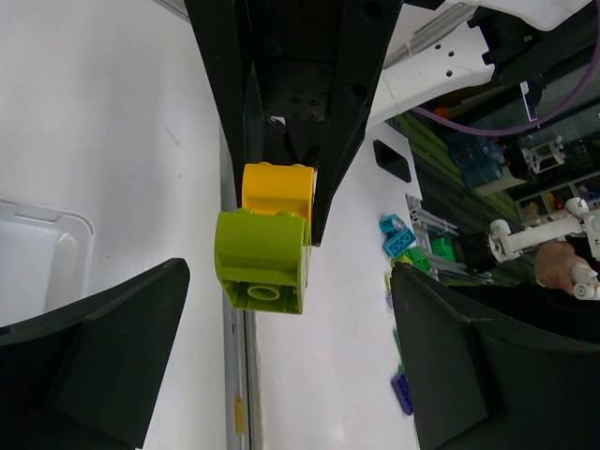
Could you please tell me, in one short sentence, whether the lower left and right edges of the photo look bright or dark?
The lower left and right edges look dark, with black shapes in the foreground.

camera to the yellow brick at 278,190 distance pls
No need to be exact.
17cm

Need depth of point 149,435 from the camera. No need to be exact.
34cm

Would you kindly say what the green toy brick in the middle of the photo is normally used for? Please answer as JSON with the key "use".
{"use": "building things by joining it with other toy bricks"}

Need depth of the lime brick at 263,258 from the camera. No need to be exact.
13cm

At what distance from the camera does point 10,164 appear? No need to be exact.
33cm

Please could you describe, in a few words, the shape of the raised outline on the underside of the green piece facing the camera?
A round, oval-looking ring

